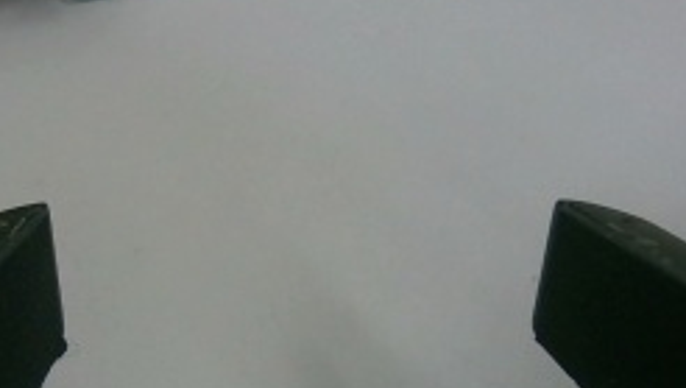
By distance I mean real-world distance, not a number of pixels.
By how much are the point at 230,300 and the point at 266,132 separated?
0.255 feet

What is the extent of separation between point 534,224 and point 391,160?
0.175ft

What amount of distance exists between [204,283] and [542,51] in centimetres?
16.1

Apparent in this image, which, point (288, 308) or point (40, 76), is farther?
point (40, 76)

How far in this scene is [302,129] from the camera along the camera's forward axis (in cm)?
24.0

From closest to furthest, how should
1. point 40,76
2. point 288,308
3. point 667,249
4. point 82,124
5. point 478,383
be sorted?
point 667,249
point 478,383
point 288,308
point 82,124
point 40,76

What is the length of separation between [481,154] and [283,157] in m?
0.071

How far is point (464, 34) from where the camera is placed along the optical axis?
0.886 feet

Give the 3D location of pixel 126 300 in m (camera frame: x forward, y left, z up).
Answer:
(0.192, 0.072, -0.035)

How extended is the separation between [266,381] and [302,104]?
0.120m

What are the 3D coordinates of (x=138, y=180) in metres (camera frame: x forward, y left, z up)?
(0.229, 0.080, 0.006)

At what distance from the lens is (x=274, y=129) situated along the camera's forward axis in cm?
24.1

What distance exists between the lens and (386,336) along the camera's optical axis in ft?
0.581

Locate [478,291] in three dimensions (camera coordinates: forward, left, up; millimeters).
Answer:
(185, -39, -29)

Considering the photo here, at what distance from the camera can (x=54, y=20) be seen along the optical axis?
1.039ft

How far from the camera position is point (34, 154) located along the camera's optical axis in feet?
0.805

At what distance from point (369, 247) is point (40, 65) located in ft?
0.657

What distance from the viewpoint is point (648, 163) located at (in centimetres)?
21.4

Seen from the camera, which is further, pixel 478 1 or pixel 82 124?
pixel 478 1

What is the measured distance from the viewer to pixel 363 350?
0.174 metres

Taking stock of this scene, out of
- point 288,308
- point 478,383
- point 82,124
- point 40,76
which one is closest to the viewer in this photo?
point 478,383

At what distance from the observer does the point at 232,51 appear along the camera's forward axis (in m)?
0.279

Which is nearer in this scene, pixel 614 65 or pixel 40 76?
pixel 614 65
